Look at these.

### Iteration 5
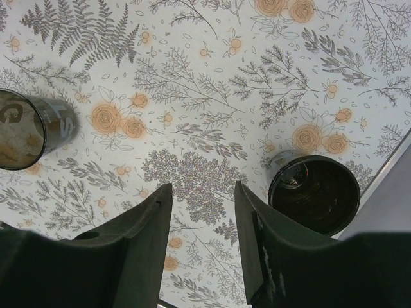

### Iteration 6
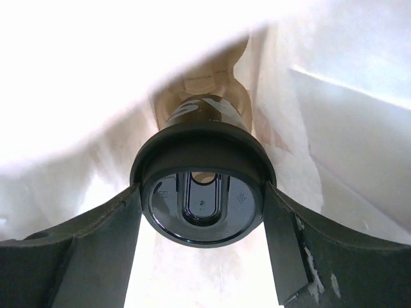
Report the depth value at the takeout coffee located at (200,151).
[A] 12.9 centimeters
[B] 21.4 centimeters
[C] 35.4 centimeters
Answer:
A
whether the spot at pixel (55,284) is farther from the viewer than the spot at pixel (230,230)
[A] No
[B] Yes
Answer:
A
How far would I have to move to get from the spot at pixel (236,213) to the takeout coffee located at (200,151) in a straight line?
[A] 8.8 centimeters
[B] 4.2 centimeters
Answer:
B
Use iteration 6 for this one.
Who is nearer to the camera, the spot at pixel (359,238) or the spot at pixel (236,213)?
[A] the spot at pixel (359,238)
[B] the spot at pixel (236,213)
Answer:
A
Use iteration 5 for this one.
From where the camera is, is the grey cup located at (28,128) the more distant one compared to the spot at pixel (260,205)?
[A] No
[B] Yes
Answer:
B
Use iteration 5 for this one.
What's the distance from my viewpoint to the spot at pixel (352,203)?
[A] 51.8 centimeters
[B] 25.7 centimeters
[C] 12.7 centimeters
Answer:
B
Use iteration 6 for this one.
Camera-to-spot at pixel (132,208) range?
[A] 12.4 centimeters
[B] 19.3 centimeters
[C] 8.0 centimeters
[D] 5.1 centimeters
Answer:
A
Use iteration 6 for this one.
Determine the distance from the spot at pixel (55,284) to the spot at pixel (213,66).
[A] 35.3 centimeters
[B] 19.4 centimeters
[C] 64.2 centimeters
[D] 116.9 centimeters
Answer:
B
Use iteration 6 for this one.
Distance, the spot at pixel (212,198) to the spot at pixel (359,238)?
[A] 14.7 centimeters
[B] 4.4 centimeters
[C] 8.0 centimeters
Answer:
C
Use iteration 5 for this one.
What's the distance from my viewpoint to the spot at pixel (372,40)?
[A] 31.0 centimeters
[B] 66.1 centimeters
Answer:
A
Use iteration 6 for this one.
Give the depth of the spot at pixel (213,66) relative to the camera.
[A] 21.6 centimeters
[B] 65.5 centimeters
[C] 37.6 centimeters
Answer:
A
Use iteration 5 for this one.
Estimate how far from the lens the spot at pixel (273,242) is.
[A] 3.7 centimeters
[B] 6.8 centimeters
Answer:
B
